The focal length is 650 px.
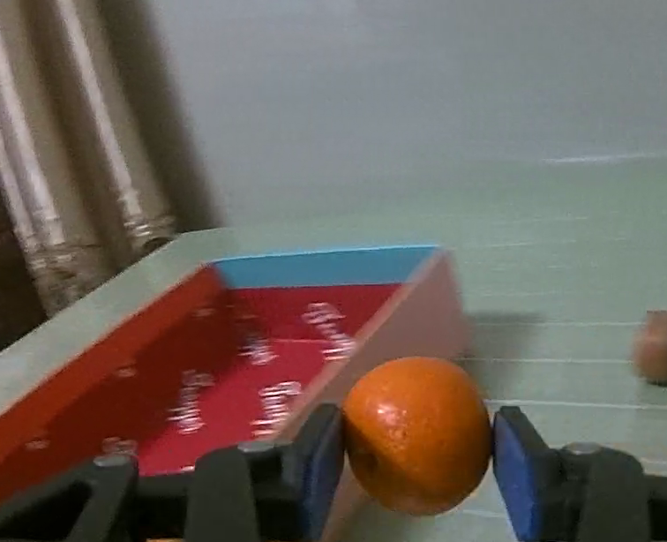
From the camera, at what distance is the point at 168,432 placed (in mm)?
344

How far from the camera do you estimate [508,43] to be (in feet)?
1.676

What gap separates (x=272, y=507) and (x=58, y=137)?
2.538ft

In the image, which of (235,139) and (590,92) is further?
(235,139)

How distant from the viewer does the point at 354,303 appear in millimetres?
364

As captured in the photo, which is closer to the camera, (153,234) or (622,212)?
(622,212)

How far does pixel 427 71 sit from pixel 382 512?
1.414 feet

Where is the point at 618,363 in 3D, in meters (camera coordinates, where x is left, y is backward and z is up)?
(-0.127, -0.274, -0.042)

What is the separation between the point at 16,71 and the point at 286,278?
554mm

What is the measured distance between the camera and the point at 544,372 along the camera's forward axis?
0.291 m

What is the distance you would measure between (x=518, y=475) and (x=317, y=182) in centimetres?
61.5

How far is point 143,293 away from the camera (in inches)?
23.85

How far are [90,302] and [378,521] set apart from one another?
480 millimetres

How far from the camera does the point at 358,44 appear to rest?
0.599m

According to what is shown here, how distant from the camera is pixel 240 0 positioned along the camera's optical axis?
25.99 inches

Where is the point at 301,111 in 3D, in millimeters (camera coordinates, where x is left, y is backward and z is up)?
(36, -674, 166)

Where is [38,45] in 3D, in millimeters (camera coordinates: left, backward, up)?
(381, -738, 279)

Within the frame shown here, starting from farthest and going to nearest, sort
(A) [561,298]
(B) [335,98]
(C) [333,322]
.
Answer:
(B) [335,98]
(C) [333,322]
(A) [561,298]

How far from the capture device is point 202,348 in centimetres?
39.6

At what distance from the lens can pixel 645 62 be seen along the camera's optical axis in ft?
1.470

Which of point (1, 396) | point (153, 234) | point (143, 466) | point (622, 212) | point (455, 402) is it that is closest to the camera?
point (455, 402)

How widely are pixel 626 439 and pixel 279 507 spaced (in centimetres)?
18.1

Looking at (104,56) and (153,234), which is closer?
(104,56)
